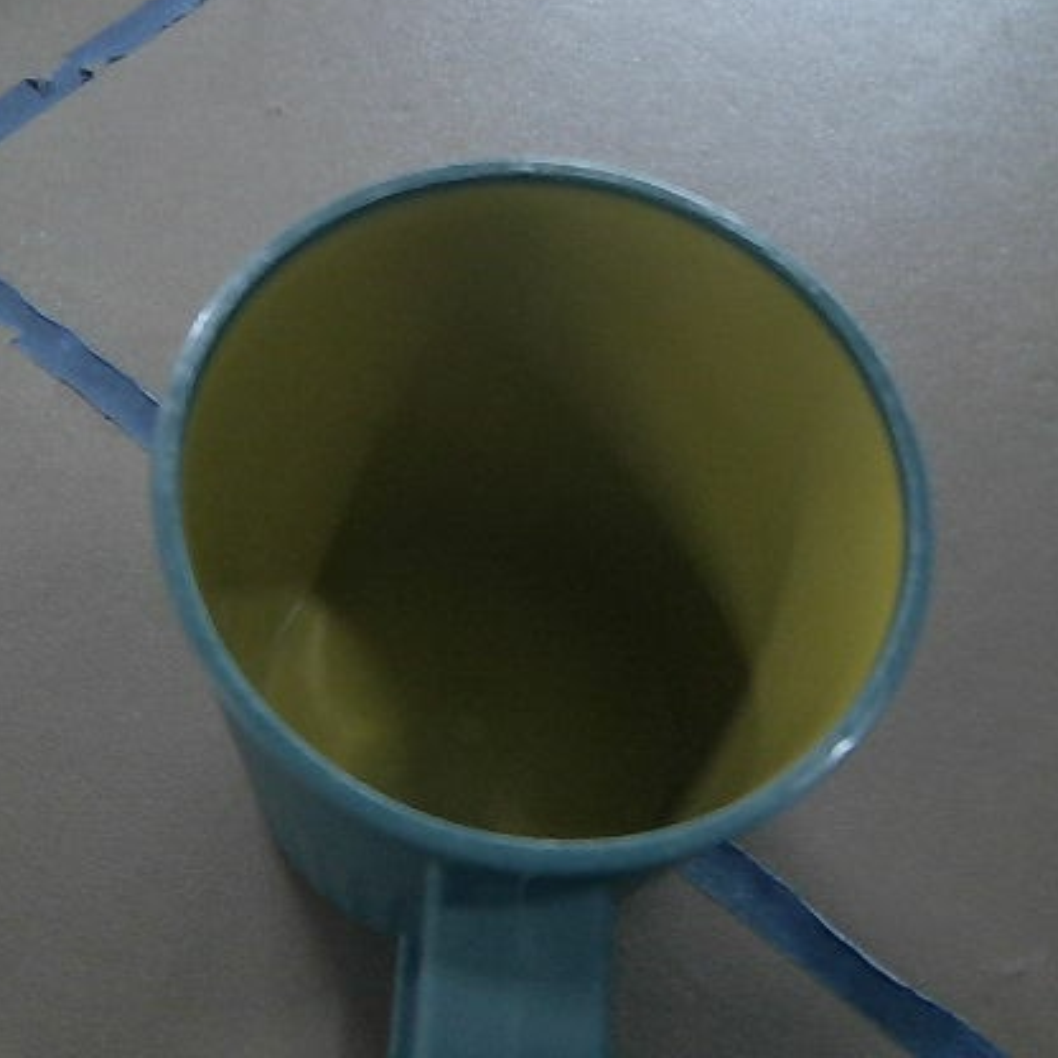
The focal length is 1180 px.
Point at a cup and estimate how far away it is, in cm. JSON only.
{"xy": [642, 665], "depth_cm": 20.8}
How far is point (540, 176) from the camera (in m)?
0.15
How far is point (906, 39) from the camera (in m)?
0.32
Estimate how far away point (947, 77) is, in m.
0.31
